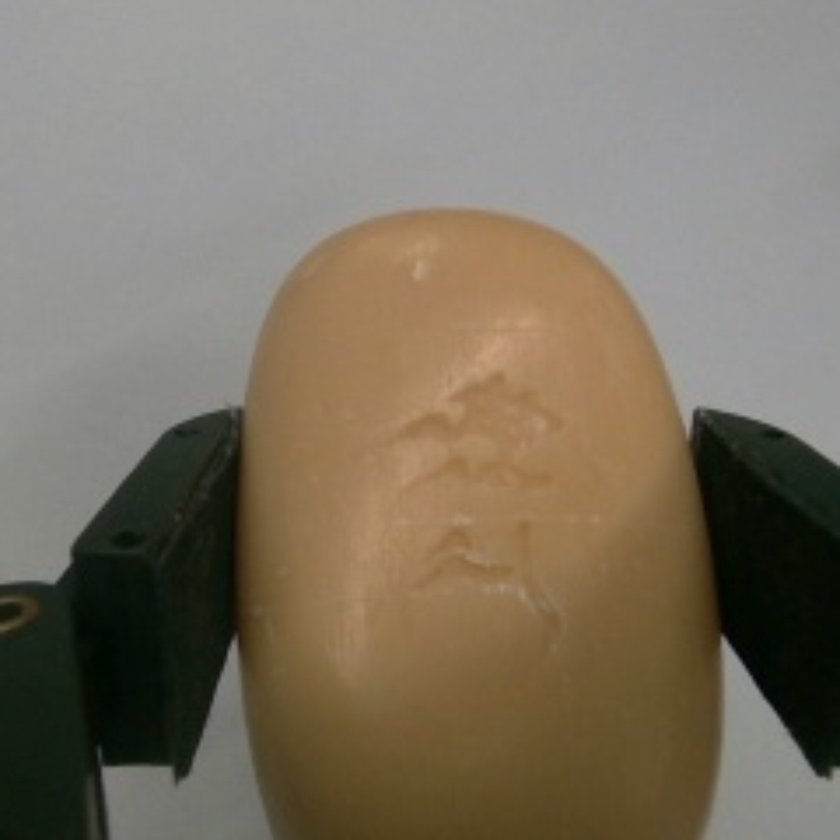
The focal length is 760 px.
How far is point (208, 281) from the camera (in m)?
0.217
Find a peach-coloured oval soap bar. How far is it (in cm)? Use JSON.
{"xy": [477, 614], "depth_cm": 7.4}
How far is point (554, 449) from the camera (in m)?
0.081
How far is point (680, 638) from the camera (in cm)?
7.9
